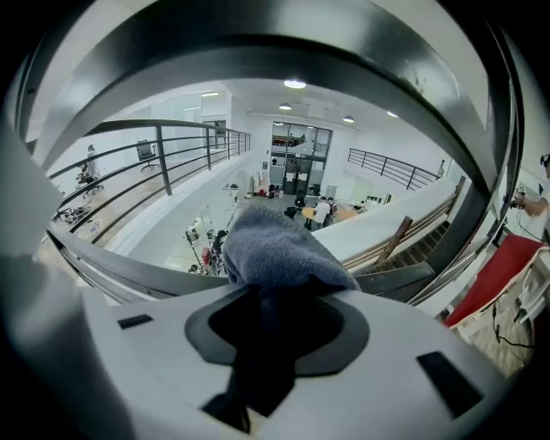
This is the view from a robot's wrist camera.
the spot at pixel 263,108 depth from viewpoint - 550.8 centimetres
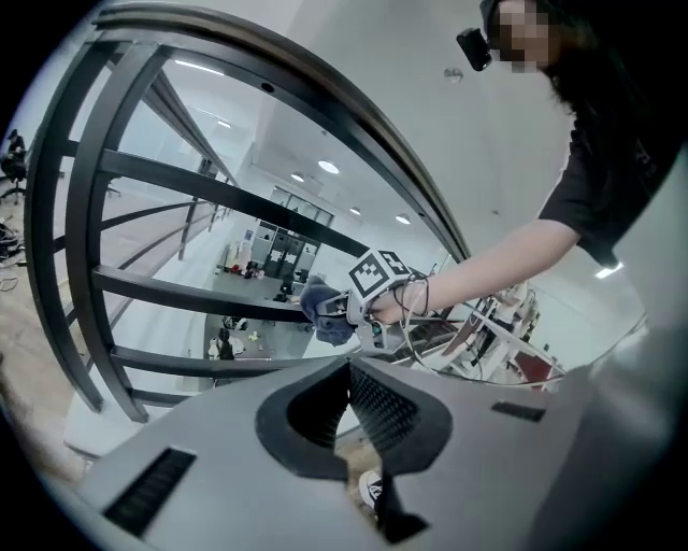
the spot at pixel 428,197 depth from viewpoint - 38.3 centimetres
